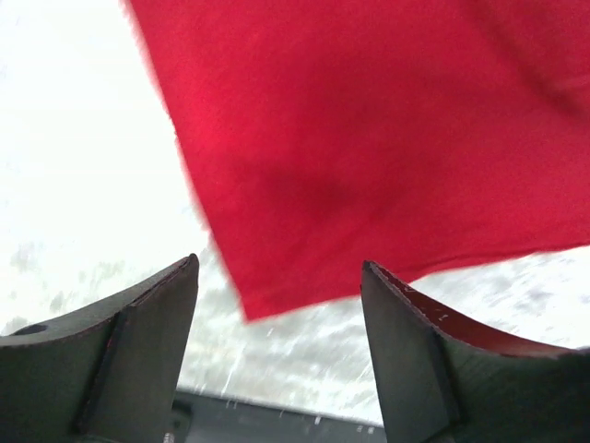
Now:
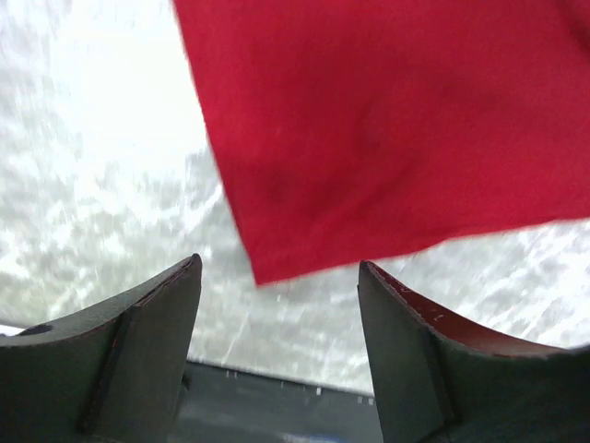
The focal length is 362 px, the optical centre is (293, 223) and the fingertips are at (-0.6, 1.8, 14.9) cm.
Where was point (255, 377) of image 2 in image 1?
[255, 408]
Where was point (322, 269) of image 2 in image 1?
[310, 304]
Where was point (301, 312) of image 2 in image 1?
[293, 345]
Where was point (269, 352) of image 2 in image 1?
[266, 383]
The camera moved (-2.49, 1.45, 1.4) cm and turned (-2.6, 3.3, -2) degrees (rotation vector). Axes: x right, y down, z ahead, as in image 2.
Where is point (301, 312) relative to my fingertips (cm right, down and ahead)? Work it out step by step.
In image 1: (293, 345)
Lens distortion: small
Corrected for the turn = (293, 345) rotated by (2.6, -3.3, 2) degrees = (268, 327)
Disparity in x = 268 - 301 = -33 px
Pixels from centre = 268 - 293 = -25 px
Depth = (focal length * move right - pixels from centre * move ahead) / disparity = (362 * (-2.49) - (-25) * 1.4) / (-33) = (-901.38 - (-35)) / (-33) = -866.38 / (-33) = 26.3 cm
Right of the camera = (x - centre x) * depth / focal length = (301 - 293) * 26.3 / 362 = 0.6 cm
Down from the camera = (y - centre y) * depth / focal length = (312 - 223) * 26.3 / 362 = 6.5 cm
Offset = (right, down, depth) - fingertips = (0.6, 6.5, 26.3) - (-0.6, 1.8, 14.9) = (1.2, 4.7, 11.4) cm
Is that point where the fingertips would close? no
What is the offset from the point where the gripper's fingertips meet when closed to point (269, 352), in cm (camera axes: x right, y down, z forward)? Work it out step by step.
In image 1: (266, 383)
Lens distortion: small
Corrected for the turn = (266, 383) rotated by (2.6, -3.3, 2) degrees = (240, 363)
Disparity in x = 240 - 269 = -29 px
Pixels from centre = 240 - 293 = -53 px
Depth = (focal length * move right - pixels from centre * move ahead) / disparity = (362 * (-2.49) - (-53) * 1.4) / (-29) = (-901.38 - (-74.2)) / (-29) = -827.18 / (-29) = 28.5 cm
Right of the camera = (x - centre x) * depth / focal length = (269 - 293) * 28.5 / 362 = -1.9 cm
Down from the camera = (y - centre y) * depth / focal length = (352 - 223) * 28.5 / 362 = 10.2 cm
Offset = (right, down, depth) - fingertips = (-1.9, 10.2, 28.5) - (-0.6, 1.8, 14.9) = (-1.3, 8.4, 13.6) cm
Is that point where the fingertips would close? no
